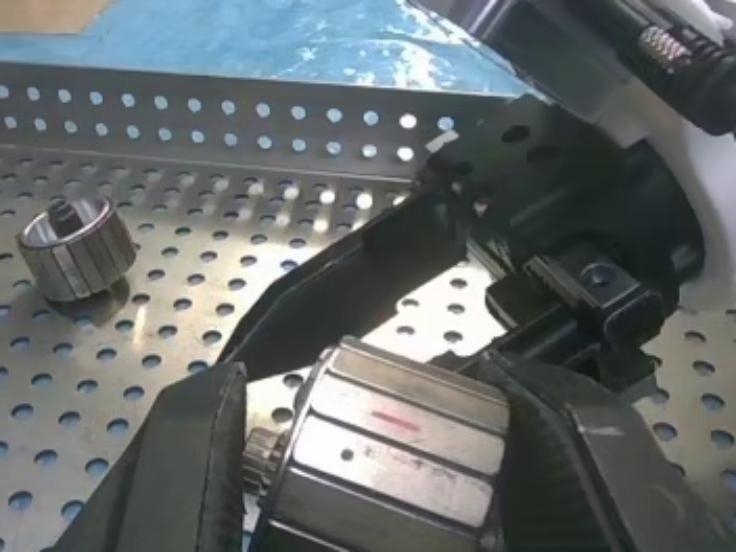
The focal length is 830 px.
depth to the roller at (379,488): 0.086 meters
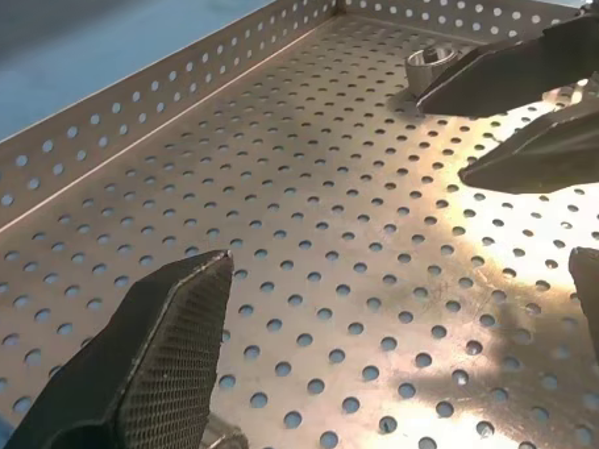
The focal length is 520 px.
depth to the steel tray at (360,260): 0.233 meters
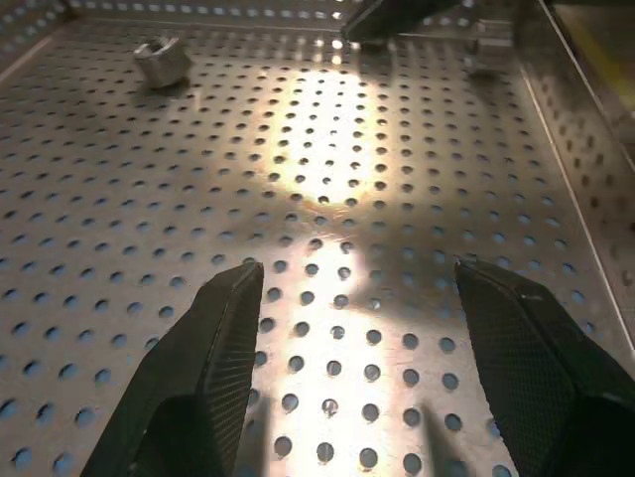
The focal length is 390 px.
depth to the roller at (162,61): 0.276 meters
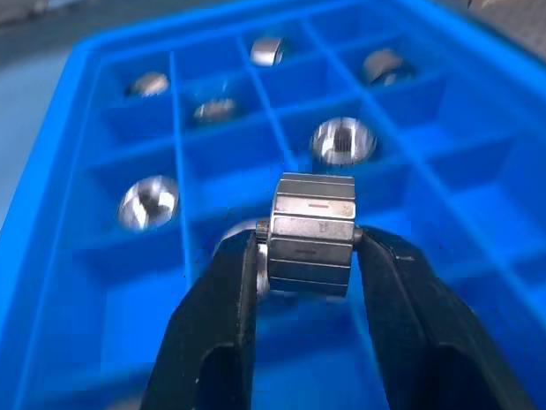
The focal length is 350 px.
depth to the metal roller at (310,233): 0.098 meters
